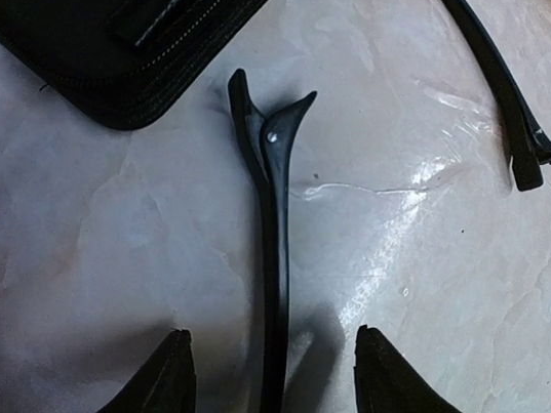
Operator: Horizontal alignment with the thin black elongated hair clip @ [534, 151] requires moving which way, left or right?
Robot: Right
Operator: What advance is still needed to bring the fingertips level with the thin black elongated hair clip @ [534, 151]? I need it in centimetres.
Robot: 4.5 centimetres
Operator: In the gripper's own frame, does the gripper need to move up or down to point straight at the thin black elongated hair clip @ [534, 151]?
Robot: Up
